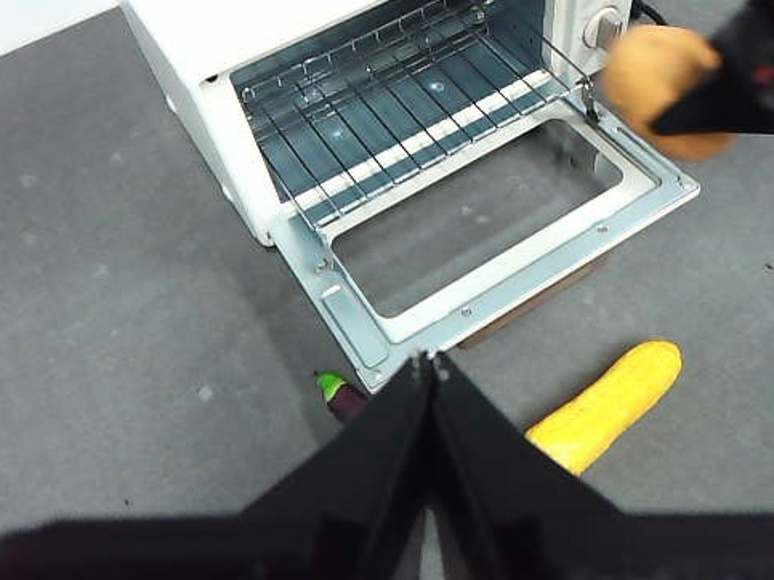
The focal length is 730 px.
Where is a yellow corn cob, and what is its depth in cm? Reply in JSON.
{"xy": [579, 431], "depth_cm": 45.2}
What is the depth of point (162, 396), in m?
0.531
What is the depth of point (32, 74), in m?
0.754
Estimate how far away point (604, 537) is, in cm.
5.4
